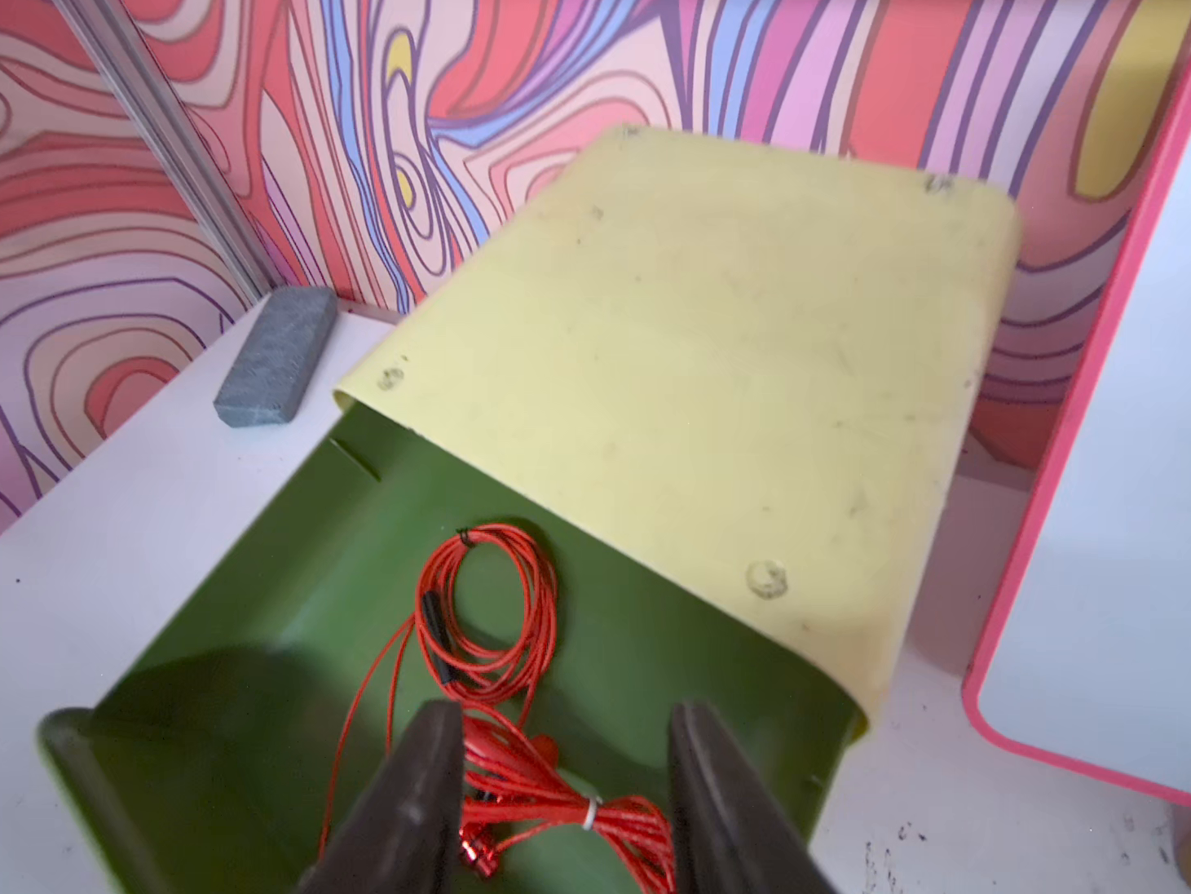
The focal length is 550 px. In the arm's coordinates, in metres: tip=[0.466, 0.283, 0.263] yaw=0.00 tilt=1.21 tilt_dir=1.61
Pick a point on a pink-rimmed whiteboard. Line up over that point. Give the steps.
Pink-rimmed whiteboard: at (1181, 657)
Where the gripper would land: (610, 831)
Offset right in the picture ≈ 0.223 m
Offset up in the picture ≈ 0.057 m
Picture right, in the arm's axes = (cos(yaw), sin(yaw)) = (cos(0.00), sin(0.00)) = (1.000, 0.000)
Picture up, in the arm's axes = (-sin(yaw), cos(yaw)) = (0.000, 1.000)
Move = offset right × picture right + offset up × picture up = 0.223 × (1.000, 0.000) + 0.057 × (0.000, 1.000) = (0.223, 0.057) m
Target = tip + move = (0.466, 0.283) + (0.223, 0.057) = (0.689, 0.340) m
Length of the move = √(0.223² + 0.057²) = 0.230 m
Lined up to begin with (within 0.02 m)? 0.230 ≥ 0.02, so no
